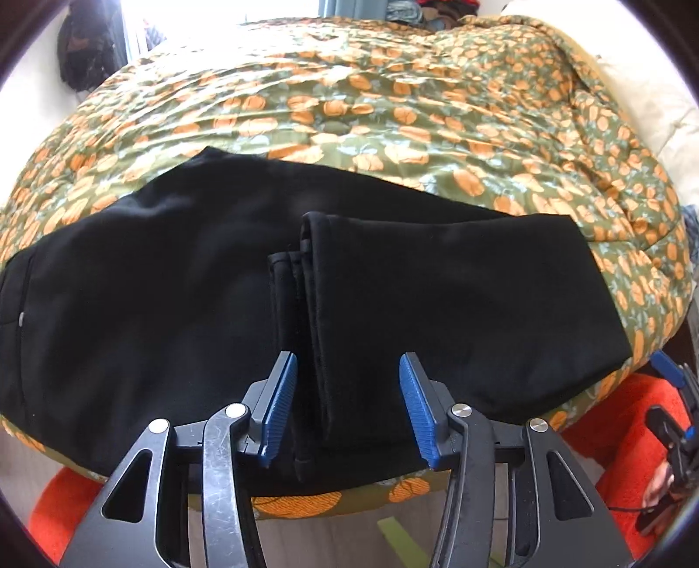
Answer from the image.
Along the camera's viewing axis, how much farther is the spot at (267, 151) than the spot at (270, 425)? 16.9 centimeters
Find the distance between the spot at (313, 431) and the camera. 11.8 centimeters
Need the farther of the spot at (296, 70) and the spot at (325, 233) from the camera. The spot at (296, 70)
Checking: how far is the spot at (459, 340) from my camera right now? 15.1 centimeters
Guess how far the spot at (255, 505) is from the lens. 11.6 centimeters
